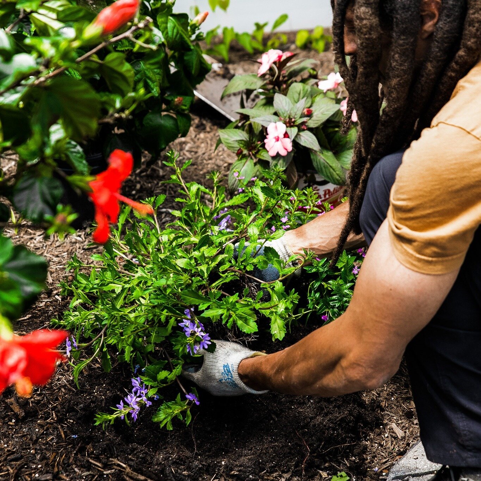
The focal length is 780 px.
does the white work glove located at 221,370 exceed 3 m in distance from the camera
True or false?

false

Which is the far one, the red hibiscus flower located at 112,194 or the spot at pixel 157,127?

the spot at pixel 157,127

